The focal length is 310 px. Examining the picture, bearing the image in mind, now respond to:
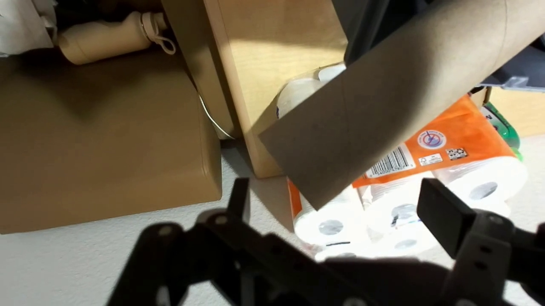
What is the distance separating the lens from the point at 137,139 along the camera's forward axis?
722 mm

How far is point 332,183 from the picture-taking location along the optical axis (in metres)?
0.146

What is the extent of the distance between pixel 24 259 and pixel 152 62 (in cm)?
57.8

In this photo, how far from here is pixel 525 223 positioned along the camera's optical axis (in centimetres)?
68.4

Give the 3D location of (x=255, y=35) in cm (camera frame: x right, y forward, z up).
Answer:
(-3.4, 54.8, 20.8)

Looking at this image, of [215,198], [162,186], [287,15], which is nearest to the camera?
[287,15]

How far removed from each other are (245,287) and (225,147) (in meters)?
0.833

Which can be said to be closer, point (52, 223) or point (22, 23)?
point (22, 23)

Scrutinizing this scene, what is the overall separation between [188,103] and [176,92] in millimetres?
46

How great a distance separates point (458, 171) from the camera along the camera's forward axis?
40.1 cm

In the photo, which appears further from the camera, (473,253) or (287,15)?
(287,15)

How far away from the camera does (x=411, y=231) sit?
1.620 feet

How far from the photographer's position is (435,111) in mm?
153

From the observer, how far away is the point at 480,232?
0.102 meters

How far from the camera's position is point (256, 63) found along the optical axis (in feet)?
1.939

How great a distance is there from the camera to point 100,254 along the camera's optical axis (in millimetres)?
748

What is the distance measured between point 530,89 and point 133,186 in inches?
26.90

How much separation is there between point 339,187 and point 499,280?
0.076m

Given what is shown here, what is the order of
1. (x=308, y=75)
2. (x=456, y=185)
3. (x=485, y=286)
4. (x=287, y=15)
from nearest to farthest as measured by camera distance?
1. (x=485, y=286)
2. (x=456, y=185)
3. (x=287, y=15)
4. (x=308, y=75)

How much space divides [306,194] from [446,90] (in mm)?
82

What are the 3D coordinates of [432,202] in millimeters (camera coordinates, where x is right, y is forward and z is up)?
(73, 145, -23)

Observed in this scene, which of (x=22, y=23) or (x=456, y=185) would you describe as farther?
(x=22, y=23)

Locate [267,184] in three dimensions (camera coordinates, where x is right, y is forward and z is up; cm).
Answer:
(-2.0, 83.8, -8.3)
